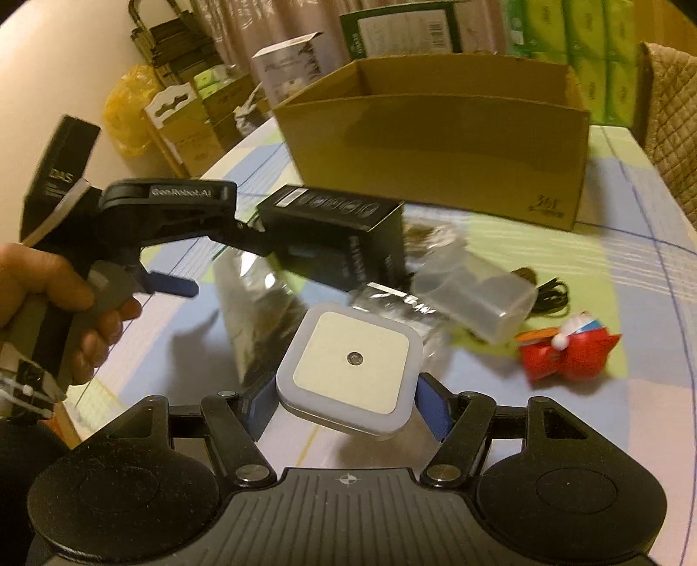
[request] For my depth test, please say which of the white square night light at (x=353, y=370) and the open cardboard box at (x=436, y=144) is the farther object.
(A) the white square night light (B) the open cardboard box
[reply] B
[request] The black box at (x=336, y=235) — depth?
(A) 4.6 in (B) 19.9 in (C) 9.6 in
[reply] C
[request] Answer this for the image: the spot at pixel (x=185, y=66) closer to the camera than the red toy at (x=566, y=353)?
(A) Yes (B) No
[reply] B
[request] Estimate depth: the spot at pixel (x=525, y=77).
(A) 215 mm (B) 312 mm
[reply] B
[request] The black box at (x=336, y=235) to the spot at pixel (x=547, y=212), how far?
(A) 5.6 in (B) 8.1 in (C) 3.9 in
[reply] B
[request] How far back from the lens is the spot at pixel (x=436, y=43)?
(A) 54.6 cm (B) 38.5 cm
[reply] B
